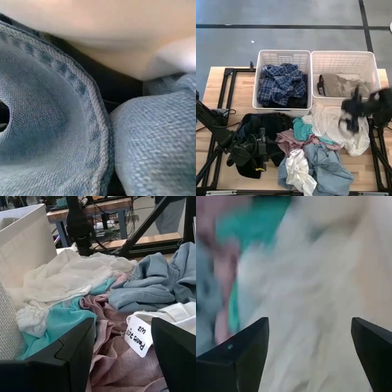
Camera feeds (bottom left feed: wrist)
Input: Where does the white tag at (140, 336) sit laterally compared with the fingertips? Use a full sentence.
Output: Measured left/right from the fingertips, the white tag at (140, 336) sits 2.4 cm right.
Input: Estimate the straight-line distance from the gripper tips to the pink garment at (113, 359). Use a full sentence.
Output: The Euclidean distance from the gripper fingertips to the pink garment at (113, 359) is 10.9 cm.
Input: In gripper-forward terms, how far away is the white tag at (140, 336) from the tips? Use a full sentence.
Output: The approach-axis offset between the TCP and the white tag at (140, 336) is 7.6 cm.
